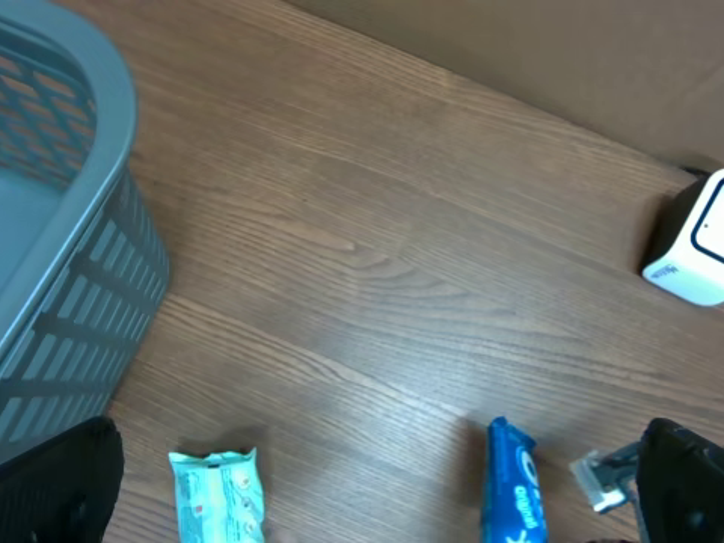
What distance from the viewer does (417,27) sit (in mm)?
573

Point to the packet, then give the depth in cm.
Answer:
[518,483], 38.9 cm

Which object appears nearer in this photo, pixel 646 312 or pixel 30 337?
pixel 30 337

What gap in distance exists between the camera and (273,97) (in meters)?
0.562

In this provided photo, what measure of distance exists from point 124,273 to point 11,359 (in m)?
0.125

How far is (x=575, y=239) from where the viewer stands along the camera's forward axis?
551 millimetres

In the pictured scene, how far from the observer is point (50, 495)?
0.248ft

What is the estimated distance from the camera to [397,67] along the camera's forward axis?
0.591 m

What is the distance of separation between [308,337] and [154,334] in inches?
5.78

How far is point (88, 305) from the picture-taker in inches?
11.77

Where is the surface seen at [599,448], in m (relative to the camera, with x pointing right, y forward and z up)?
(0.242, 0.487, -0.180)

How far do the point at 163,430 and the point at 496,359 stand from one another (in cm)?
33.0

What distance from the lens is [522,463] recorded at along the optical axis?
406 millimetres

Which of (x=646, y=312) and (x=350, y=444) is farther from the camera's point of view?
(x=646, y=312)

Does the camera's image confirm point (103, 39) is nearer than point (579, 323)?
Yes

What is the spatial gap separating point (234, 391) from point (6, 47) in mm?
316

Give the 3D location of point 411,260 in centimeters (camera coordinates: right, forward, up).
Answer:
(5.3, 52.3, 1.2)

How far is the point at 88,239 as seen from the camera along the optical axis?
0.243 m

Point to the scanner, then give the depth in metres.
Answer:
(717, 239), 0.491 metres
